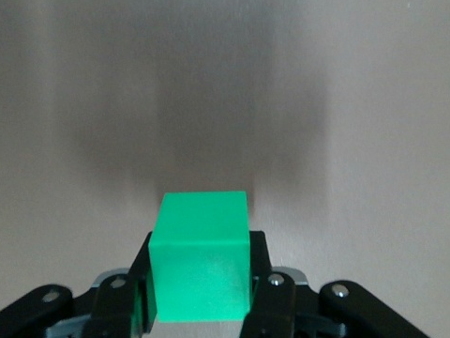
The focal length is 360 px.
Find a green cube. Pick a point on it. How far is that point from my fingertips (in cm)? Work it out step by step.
Where the fingertips would meet: pixel (206, 250), depth ≈ 16.4 cm
Green cube: pixel (200, 245), depth ≈ 12.6 cm
Forward = object depth - fingertip depth = 12.6 - 16.4 = -3.8 cm
Right of the fingertips ≈ 0.0 cm
Down from the fingertips ≈ -1.6 cm
Total distance = sqrt(forward^2 + right^2 + down^2) = sqrt((-3.8)^2 + 0.0^2 + (-1.6)^2) = 4.1 cm
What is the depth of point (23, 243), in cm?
18.9
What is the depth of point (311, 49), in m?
0.189
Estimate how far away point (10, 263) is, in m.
0.190
